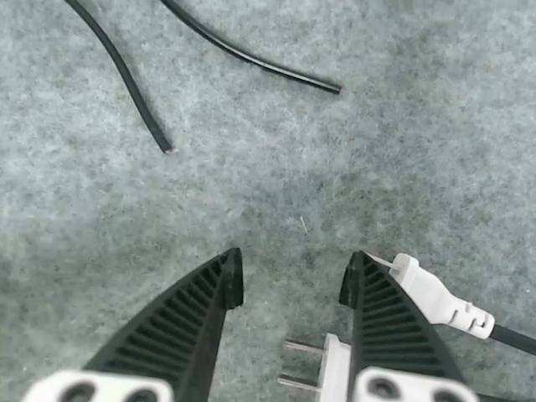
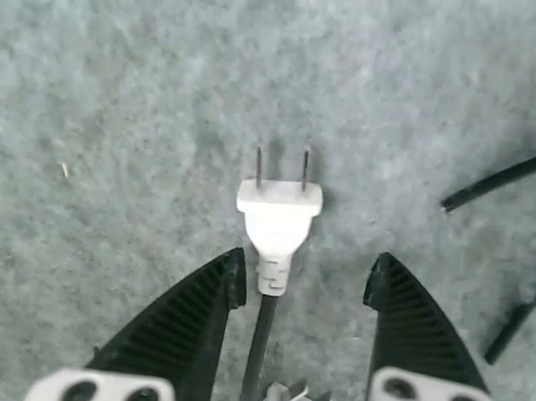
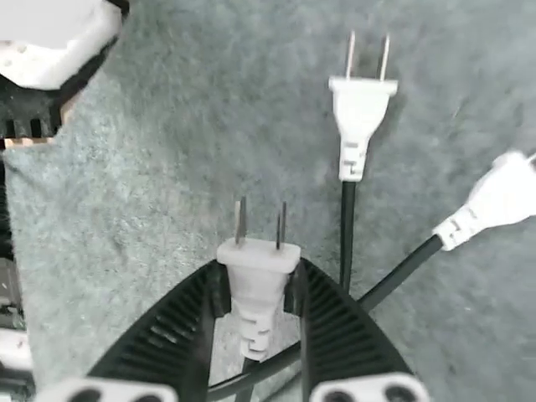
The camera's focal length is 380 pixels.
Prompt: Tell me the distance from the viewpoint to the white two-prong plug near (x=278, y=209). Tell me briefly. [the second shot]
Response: It's roughly 109 mm from the lens.

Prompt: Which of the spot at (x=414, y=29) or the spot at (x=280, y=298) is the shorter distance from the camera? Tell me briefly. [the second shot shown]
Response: The spot at (x=414, y=29), it seems.

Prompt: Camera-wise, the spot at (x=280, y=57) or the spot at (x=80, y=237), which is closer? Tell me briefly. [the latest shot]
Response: Closer: the spot at (x=280, y=57)

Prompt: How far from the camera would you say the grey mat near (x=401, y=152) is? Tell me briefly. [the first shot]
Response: 152 mm or so.

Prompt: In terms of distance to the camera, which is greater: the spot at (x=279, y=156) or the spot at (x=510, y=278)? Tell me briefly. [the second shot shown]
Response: Farther: the spot at (x=510, y=278)

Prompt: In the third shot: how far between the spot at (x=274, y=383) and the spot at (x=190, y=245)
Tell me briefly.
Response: My estimate is 86 mm.

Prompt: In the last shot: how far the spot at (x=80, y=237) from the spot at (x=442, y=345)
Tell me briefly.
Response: It's about 190 mm.

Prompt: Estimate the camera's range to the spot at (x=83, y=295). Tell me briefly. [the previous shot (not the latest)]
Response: I'd say 136 mm.

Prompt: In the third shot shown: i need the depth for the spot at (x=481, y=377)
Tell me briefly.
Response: 179 mm or so.

